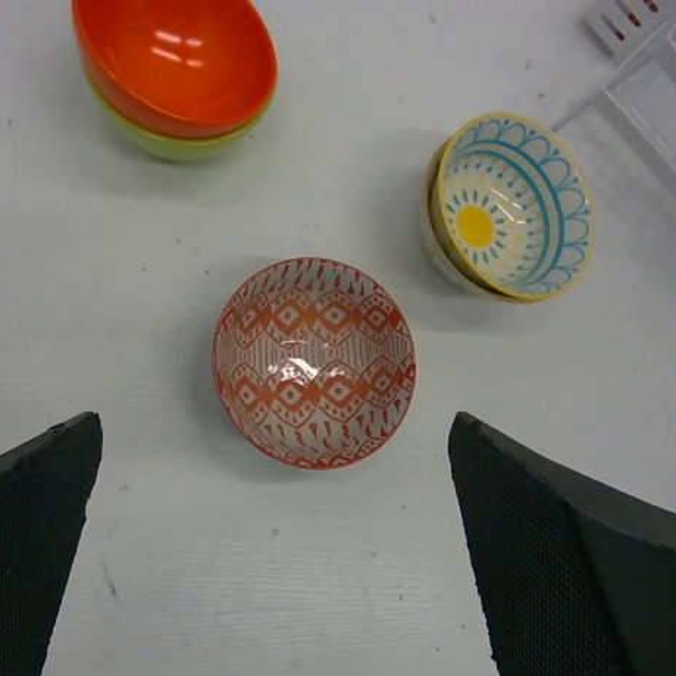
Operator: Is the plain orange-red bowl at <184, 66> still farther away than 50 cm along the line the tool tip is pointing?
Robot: No.
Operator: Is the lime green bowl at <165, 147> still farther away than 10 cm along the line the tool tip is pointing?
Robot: Yes.
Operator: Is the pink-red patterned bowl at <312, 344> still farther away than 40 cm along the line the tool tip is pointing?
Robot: No.
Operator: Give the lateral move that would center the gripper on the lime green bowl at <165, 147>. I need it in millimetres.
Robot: Left 66 mm.
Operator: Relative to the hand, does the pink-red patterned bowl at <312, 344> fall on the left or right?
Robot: Right.
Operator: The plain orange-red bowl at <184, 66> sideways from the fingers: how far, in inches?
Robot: Left 2.4 in.
